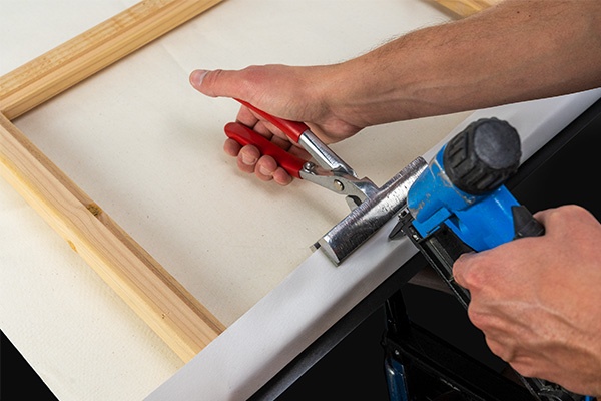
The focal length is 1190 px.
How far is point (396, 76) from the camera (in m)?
1.04
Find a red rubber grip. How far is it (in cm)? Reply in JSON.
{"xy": [264, 147], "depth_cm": 106.5}
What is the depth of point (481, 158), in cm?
78.2
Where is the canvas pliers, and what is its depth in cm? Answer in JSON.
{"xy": [301, 167], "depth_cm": 104.1}
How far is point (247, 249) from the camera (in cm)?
100.7
